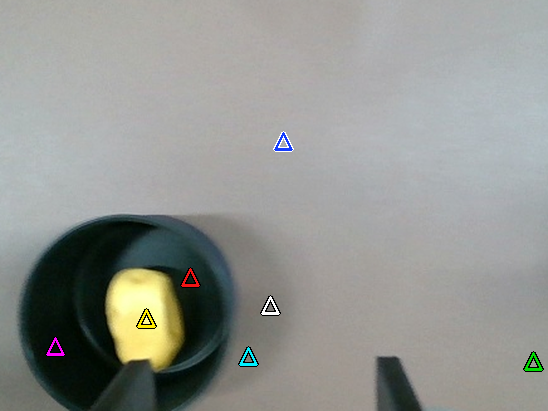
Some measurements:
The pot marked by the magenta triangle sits 42.8 centimeters from the camera.
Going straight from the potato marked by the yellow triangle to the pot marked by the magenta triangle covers 8.3 centimeters.
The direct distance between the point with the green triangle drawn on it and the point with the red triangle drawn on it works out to 34.4 centimeters.
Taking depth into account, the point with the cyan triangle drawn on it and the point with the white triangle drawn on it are 5.5 centimeters apart.
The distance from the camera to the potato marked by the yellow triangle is 42.1 centimeters.
